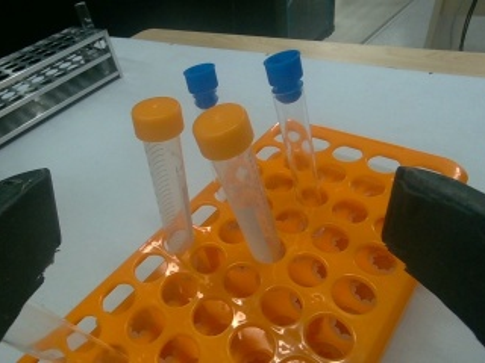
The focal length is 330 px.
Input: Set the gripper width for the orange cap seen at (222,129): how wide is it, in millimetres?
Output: Looks like 19 mm.
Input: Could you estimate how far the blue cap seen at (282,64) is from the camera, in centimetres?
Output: Looks like 14.1 cm.
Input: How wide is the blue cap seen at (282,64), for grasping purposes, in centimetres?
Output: Close to 1.5 cm.
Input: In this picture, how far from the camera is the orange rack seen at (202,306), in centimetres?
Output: Roughly 15.8 cm from the viewpoint.
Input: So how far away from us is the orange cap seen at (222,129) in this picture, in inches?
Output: Around 4.5 in.
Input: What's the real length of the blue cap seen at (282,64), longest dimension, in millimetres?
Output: It's about 23 mm long.
